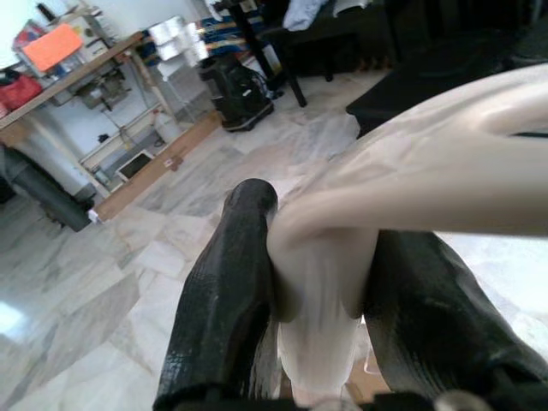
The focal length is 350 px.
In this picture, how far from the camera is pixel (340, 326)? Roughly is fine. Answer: 8 cm
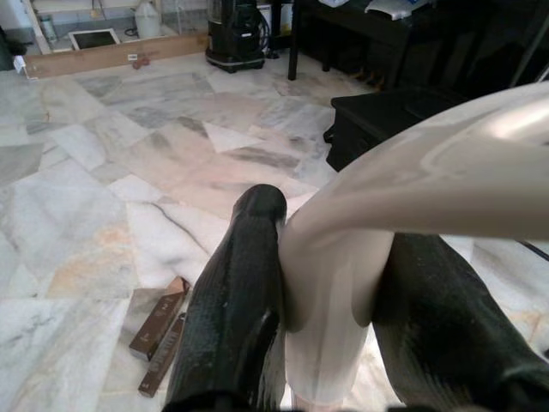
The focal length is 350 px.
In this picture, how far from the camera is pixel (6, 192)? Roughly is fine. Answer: 108 cm
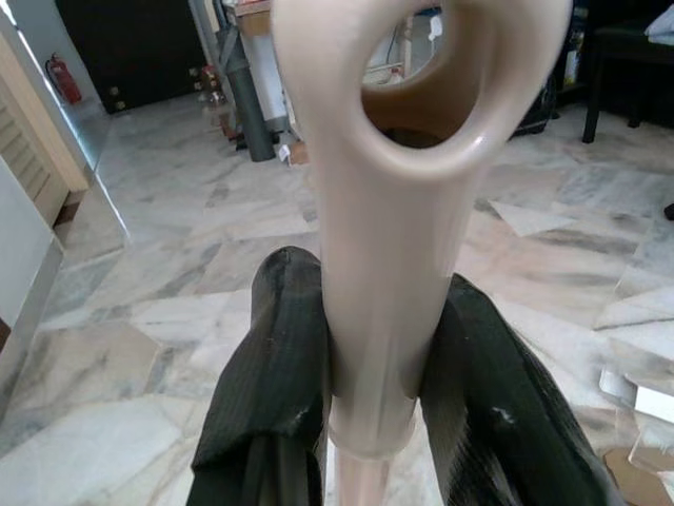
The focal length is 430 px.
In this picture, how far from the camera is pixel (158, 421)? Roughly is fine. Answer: 98 cm
